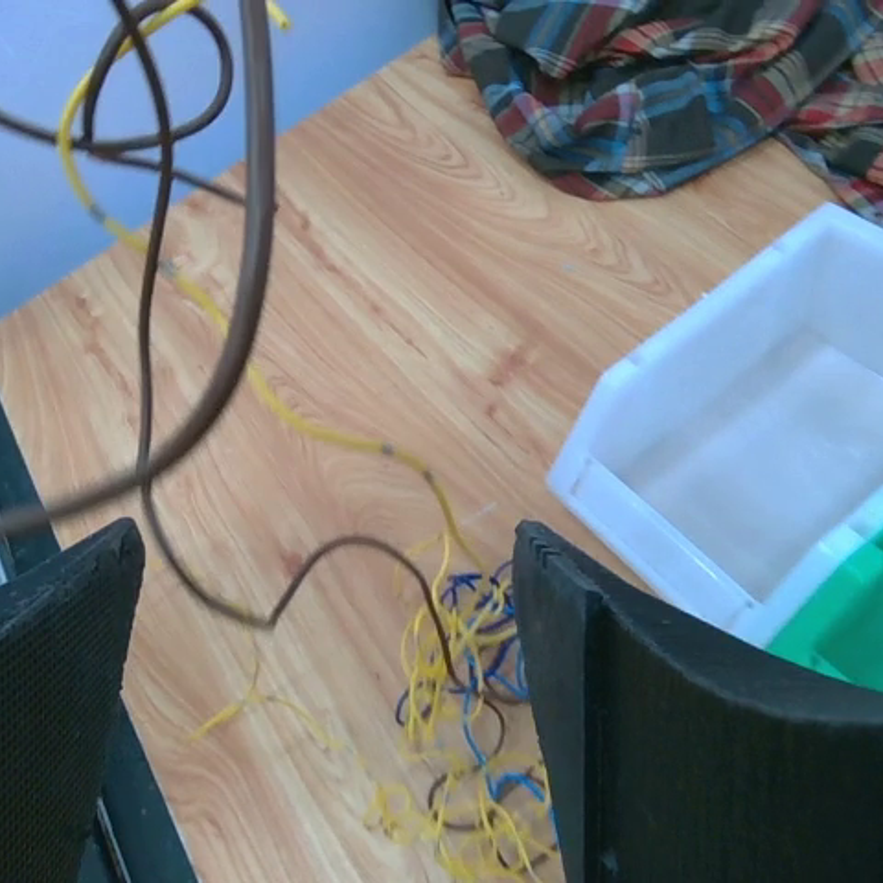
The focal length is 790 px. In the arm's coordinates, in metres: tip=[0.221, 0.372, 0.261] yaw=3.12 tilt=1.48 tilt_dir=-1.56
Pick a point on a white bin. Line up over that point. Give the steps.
White bin: pixel (782, 418)
Where the gripper would land: (498, 797)
Gap right in the picture ≈ 0.160 m
Gap up in the picture ≈ 0.170 m
Picture right, in the arm's axes = (cos(yaw), sin(yaw)) = (cos(3.12), sin(3.12)) = (-1.000, 0.022)
Picture up, in the arm's axes = (-sin(yaw), cos(yaw)) = (-0.022, -1.000)
Move = gap right · picture right + gap up · picture up = 0.160 · (-1.000, 0.022) + 0.170 · (-0.022, -1.000) = (-0.164, -0.166) m
Goal = tip + move = (0.221, 0.372) + (-0.164, -0.166) = (0.057, 0.206) m
Length of the move = √((-0.164)² + (-0.166)²) = 0.233 m
Already lined up (within 0.02 m)? 0.233 ≥ 0.02, so no
